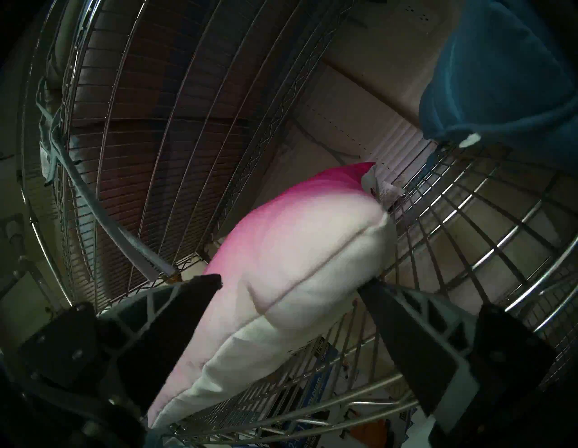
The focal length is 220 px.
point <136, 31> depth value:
18.3 cm.
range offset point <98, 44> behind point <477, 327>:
10.6 cm.
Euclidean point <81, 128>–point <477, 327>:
36.3 cm.
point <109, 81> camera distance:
20.1 cm.
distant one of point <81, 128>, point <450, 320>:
Point <81, 128>.
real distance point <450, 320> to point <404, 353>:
2.3 cm.
